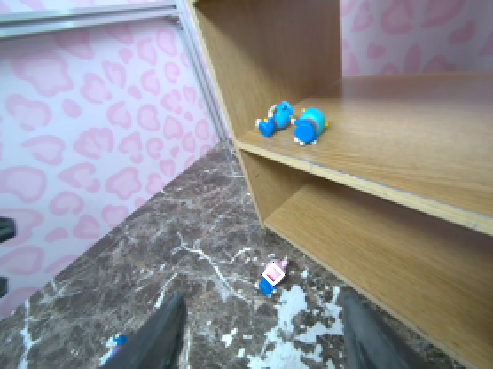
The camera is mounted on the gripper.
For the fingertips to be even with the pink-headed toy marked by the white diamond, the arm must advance 14.1 cm.
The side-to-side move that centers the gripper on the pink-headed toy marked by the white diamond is 1.3 cm right.
